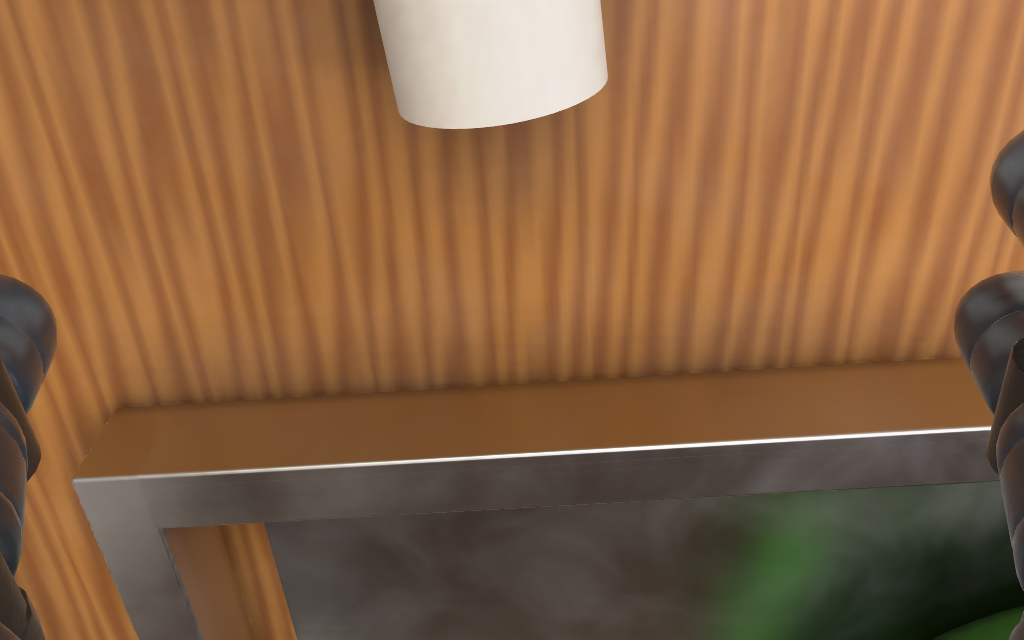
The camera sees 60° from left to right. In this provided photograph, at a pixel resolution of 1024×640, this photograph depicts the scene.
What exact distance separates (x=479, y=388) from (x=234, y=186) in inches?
5.28

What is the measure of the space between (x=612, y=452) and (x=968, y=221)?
0.171 meters

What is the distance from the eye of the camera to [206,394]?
0.399 meters

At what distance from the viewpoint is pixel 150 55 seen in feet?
1.055

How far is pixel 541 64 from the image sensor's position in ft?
0.847

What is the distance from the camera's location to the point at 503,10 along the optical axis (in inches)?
9.76

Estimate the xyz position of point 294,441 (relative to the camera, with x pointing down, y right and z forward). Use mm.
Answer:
(51, -91, 371)

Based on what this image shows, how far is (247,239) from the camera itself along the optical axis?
0.360 meters

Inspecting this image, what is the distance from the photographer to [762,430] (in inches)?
14.04

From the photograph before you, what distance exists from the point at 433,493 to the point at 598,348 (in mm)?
94

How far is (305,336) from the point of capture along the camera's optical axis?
384 millimetres

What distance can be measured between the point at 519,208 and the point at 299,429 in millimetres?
133

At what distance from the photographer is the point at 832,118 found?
0.336 metres

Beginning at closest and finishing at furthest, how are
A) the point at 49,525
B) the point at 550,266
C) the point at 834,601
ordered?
the point at 550,266
the point at 49,525
the point at 834,601

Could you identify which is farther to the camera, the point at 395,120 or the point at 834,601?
the point at 834,601

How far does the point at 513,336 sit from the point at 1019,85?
0.712ft

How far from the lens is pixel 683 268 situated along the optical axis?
368 mm

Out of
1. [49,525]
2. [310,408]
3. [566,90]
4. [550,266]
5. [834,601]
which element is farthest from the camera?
[834,601]

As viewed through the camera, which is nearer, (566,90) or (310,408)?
(566,90)

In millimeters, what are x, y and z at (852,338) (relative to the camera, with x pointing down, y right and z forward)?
(8, 148, 387)

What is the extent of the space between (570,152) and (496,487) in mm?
138

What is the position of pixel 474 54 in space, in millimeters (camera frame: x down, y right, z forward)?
(-76, -11, 254)

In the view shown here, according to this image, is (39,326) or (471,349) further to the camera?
(471,349)
